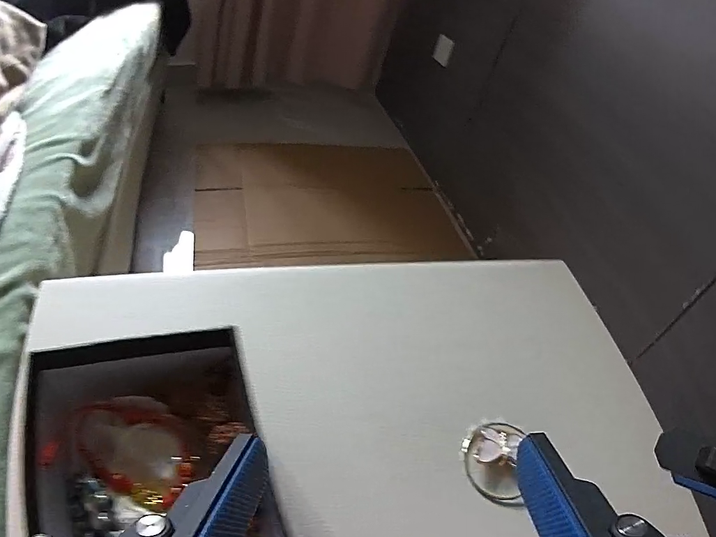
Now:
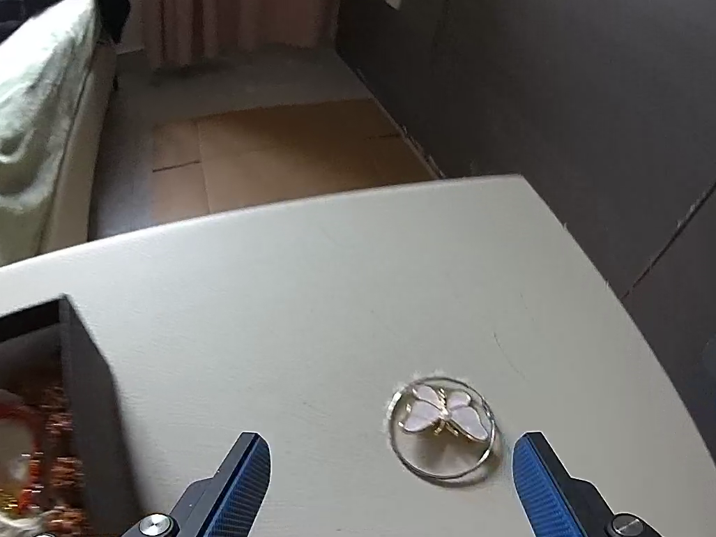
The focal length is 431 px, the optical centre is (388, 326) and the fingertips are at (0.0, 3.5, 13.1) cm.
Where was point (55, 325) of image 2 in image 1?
[217, 348]
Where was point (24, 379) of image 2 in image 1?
[173, 390]
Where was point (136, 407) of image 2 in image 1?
[261, 425]
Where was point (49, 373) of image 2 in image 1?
[201, 388]
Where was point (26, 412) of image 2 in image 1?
[172, 420]
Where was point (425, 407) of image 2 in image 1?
[492, 445]
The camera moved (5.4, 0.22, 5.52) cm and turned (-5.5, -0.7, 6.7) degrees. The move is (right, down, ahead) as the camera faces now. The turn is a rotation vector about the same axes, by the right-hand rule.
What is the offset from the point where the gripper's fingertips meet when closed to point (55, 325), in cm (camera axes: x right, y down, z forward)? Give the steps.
Same point in image 1: (217, 348)
Lens distortion: too large to triangulate
Depth ~ 12.9 cm
Right of the camera ~ -12.8 cm
Down from the camera ~ 0.0 cm
From the fingertips = (right, down, depth) - fingertips = (-12.8, 0.0, 12.9) - (0.0, 3.5, 13.1) = (-12.8, -3.5, -0.2) cm
Between the fingers? no
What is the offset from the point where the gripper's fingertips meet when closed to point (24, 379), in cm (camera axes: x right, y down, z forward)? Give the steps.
Same point in image 1: (173, 390)
Lens distortion: too large to triangulate
Depth ~ 13.0 cm
Right of the camera ~ -15.1 cm
Down from the camera ~ 2.2 cm
From the fingertips = (right, down, depth) - fingertips = (-15.1, 2.2, 13.0) - (0.0, 3.5, 13.1) = (-15.1, -1.3, -0.1) cm
Between the fingers? no
